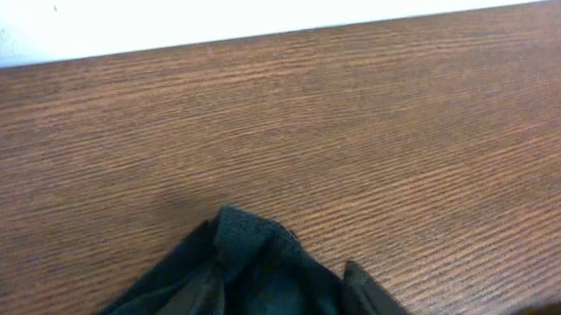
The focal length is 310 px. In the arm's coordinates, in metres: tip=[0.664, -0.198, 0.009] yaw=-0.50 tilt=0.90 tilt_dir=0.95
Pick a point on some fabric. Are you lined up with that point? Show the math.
Fabric: pixel (203, 305)
Spot straight below the gripper: (276, 281)
Offset right in the picture ≈ -0.020 m
Offset up in the picture ≈ -0.009 m
Picture right, in the arm's axes = (cos(yaw), sin(yaw)) = (cos(-0.50), sin(-0.50)) = (0.878, -0.479)
Picture up, in the arm's axes = (-sin(yaw), cos(yaw)) = (0.479, 0.878)
Move = offset right · picture right + offset up · picture up = -0.020 · (0.878, -0.479) + (-0.009) · (0.479, 0.878) = (-0.022, 0.002) m
New position = tip + move = (0.664, -0.198) + (-0.022, 0.002) = (0.642, -0.196) m
Length of the move = √((-0.022)² + 0.002²) = 0.022 m
Lined up (within 0.02 m)? 0.022 ≥ 0.02, so no
